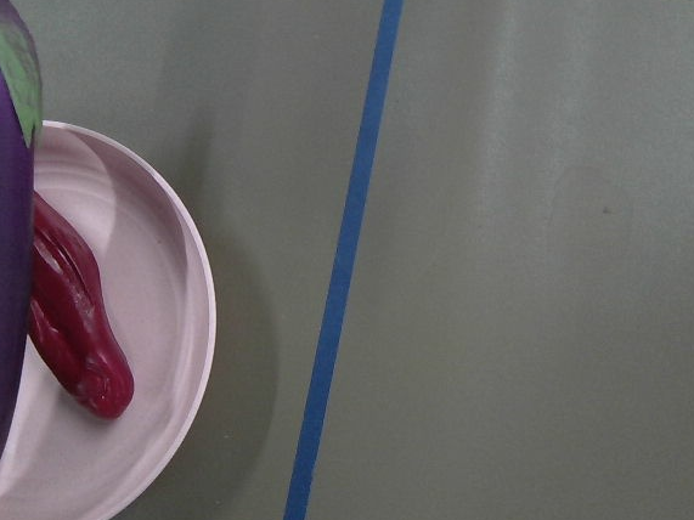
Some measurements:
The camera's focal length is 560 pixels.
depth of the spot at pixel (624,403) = 26 cm
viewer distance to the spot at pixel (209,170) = 30 cm
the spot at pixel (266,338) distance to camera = 28 cm
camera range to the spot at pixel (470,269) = 28 cm
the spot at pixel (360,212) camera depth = 28 cm
